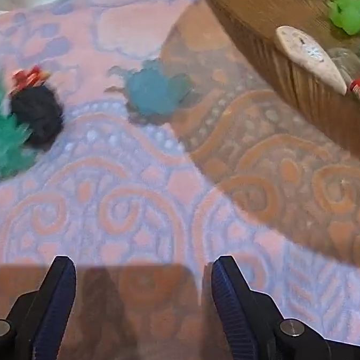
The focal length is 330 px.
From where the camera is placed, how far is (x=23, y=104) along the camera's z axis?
0.522 feet

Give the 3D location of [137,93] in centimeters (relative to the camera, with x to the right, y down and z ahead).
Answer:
(-2.2, -4.7, 17.2)

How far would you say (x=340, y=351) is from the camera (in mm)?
71

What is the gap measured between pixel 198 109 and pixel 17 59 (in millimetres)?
145

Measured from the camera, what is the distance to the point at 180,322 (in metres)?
0.12

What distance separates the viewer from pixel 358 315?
106 millimetres

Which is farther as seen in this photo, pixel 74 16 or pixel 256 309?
pixel 74 16

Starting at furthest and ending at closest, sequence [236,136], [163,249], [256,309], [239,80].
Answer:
[239,80] > [236,136] > [163,249] > [256,309]

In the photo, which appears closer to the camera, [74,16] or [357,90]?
[357,90]

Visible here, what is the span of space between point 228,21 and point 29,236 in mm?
128

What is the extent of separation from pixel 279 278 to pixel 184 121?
0.09m

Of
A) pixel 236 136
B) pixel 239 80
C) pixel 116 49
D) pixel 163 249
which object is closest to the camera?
pixel 163 249

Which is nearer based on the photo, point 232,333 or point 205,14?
point 232,333

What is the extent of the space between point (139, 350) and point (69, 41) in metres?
0.21

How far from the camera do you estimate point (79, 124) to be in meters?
0.18

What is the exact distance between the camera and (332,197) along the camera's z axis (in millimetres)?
134

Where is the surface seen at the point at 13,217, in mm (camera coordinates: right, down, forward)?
(-84, 20, 152)

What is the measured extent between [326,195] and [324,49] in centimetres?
10.5

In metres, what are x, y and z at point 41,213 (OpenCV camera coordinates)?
(-0.068, 0.016, 0.151)

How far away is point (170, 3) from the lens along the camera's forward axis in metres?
0.23

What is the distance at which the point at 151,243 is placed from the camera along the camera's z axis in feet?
0.45

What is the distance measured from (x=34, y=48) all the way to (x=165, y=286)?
19.5cm

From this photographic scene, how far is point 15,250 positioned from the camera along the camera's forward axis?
0.14 meters
